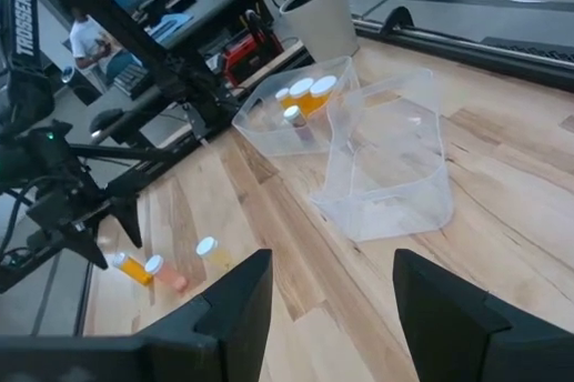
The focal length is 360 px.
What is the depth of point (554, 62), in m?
0.423
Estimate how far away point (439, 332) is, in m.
0.073
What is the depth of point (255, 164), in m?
0.647
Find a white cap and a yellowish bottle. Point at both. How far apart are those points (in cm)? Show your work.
White cap: pixel (322, 87), depth ~ 55.8 cm
Yellowish bottle: pixel (126, 263), depth ~ 53.9 cm
Gap across the image ~ 40.6 cm
Depth gap = 55.8 - 53.9 = 1.9 cm
Distance = sqrt(gap across the image**2 + depth gap**2) = sqrt(40.6**2 + 1.9**2) = 40.6 cm
